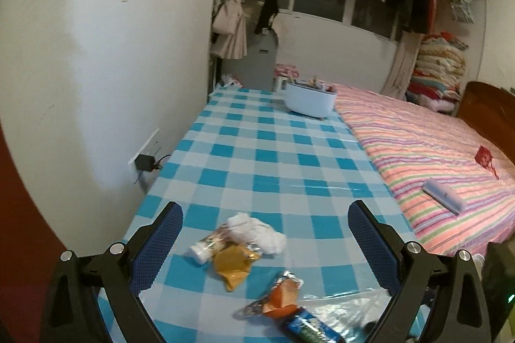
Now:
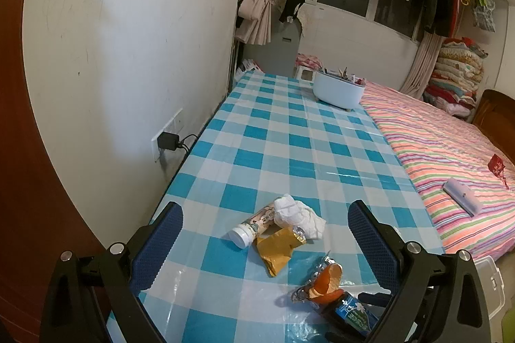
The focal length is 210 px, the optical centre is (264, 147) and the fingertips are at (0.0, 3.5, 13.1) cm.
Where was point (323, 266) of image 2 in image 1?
[281, 280]
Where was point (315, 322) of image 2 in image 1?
[272, 335]
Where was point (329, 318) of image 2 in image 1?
[285, 332]
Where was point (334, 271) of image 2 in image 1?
[290, 286]
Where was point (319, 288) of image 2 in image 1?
[274, 303]
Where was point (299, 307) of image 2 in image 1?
[256, 320]
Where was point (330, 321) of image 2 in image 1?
[286, 335]
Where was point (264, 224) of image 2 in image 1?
[221, 241]
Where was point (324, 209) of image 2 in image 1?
[286, 223]
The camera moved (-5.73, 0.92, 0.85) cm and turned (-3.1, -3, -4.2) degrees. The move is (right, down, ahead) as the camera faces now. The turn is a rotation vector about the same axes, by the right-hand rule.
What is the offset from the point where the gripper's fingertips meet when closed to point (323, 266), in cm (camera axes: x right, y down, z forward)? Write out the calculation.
In image 1: (281, 280)
Lens distortion: too large to triangulate
Depth ~ 24.7 cm
Right of the camera ~ 8.2 cm
Down from the camera ~ 16.3 cm
From the fingertips = (right, down, depth) - fingertips = (8.2, 16.3, 24.7) - (0.0, 3.5, 13.1) = (8.2, 12.8, 11.6) cm
Between the fingers? no
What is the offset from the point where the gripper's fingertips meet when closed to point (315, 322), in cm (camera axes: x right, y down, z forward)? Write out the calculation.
In image 1: (272, 335)
Lens distortion: too large to triangulate
Depth ~ 18.4 cm
Right of the camera ~ 6.3 cm
Down from the camera ~ 21.4 cm
From the fingertips = (right, down, depth) - fingertips = (6.3, 21.4, 18.4) - (0.0, 3.5, 13.1) = (6.3, 17.9, 5.3) cm
Between the fingers? no
